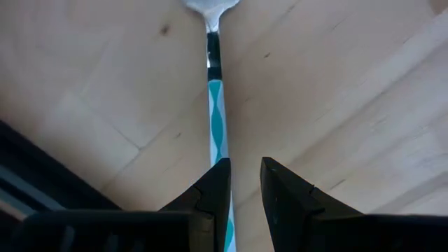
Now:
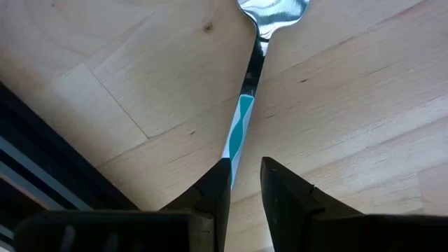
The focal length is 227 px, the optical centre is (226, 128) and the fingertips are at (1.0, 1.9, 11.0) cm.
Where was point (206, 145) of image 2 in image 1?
[194, 144]
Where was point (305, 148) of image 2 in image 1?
[294, 124]
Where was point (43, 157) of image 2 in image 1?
[46, 184]
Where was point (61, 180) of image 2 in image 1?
[65, 205]
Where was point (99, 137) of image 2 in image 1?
[96, 159]
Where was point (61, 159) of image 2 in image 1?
[65, 185]
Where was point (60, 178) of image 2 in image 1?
[64, 202]
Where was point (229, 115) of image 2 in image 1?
[205, 107]
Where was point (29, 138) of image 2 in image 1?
[32, 169]
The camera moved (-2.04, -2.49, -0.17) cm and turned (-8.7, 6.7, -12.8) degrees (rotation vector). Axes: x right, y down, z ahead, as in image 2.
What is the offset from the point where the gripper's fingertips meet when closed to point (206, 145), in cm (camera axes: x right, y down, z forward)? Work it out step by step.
In image 1: (194, 144)
Lens distortion: small
With the camera's turn undone = (194, 144) rotated by (8.7, -6.7, 12.8) degrees = (167, 99)
Shift in y = 99 - 145 = -46 px
Pixels from centre = 99 - 128 = -29 px
Depth = (focal length * move down - pixels from centre * move ahead) / shift = (227 * (-2.49) - (-29) * (-0.17)) / (-46) = (-565.23 - 4.93) / (-46) = -570.16 / (-46) = 12.4 cm
Right of the camera = (x - centre x) * depth / focal length = (206 - 226) * 12.4 / 227 = -1.1 cm
Down from the camera = (y - centre y) * depth / focal length = (145 - 128) * 12.4 / 227 = 0.9 cm
From the fingertips = (right, down, depth) - fingertips = (-1.1, 0.9, 12.4) - (1.0, 1.9, 11.0) = (-2.1, -1.0, 1.4) cm
Between the fingers? no
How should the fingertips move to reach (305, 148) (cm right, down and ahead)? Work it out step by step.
In image 1: (294, 124)
Lens distortion: small
With the camera's turn undone = (294, 124) rotated by (8.7, -6.7, 12.8) degrees = (270, 102)
Shift in y = 102 - 148 = -46 px
Pixels from centre = 102 - 128 = -26 px
Depth = (focal length * move down - pixels from centre * move ahead) / shift = (227 * (-2.49) - (-26) * (-0.17)) / (-46) = (-565.23 - 4.42) / (-46) = -569.65 / (-46) = 12.4 cm
Right of the camera = (x - centre x) * depth / focal length = (305 - 226) * 12.4 / 227 = 4.3 cm
Down from the camera = (y - centre y) * depth / focal length = (148 - 128) * 12.4 / 227 = 1.1 cm
From the fingertips = (right, down, depth) - fingertips = (4.3, 1.1, 12.4) - (1.0, 1.9, 11.0) = (3.3, -0.8, 1.4) cm
Between the fingers? no
